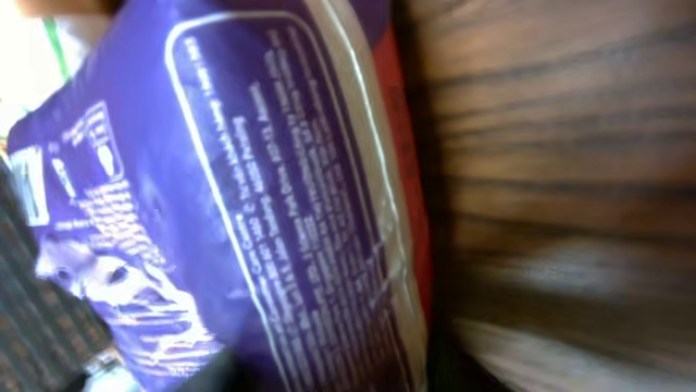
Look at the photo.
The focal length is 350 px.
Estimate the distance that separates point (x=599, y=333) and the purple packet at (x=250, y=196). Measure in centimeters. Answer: 7.7 cm
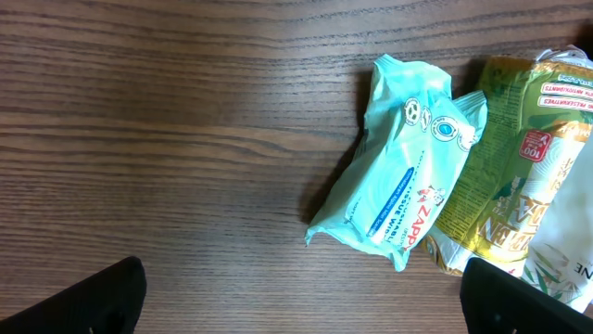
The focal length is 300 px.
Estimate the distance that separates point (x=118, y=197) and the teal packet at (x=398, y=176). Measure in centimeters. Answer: 17.2 cm
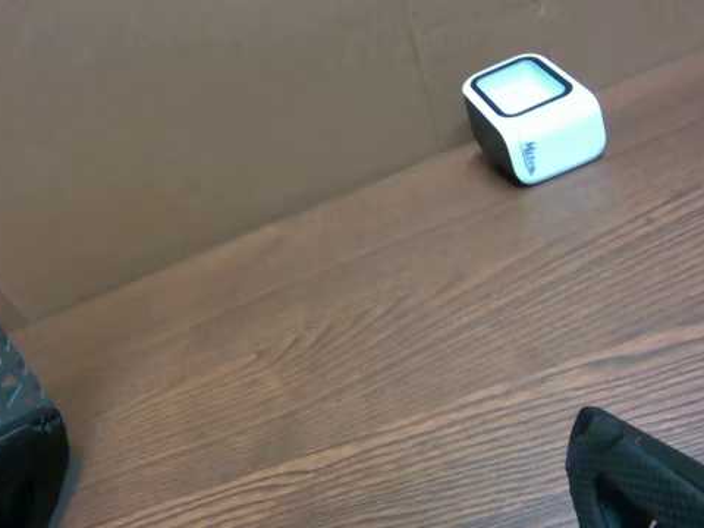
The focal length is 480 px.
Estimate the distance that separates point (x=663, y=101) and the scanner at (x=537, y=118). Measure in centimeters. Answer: 17.3 cm
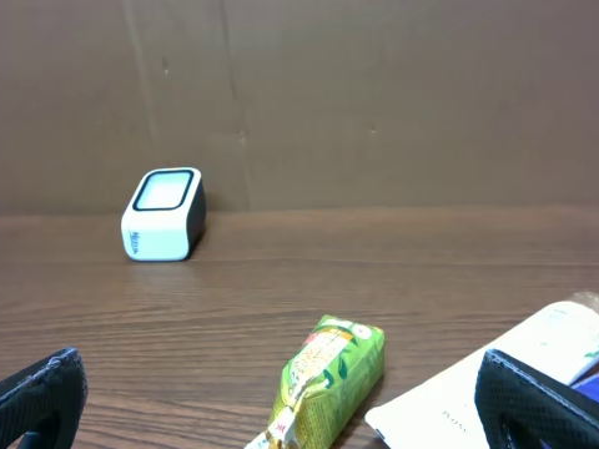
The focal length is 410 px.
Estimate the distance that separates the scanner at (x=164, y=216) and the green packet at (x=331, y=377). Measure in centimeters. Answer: 32.6 cm
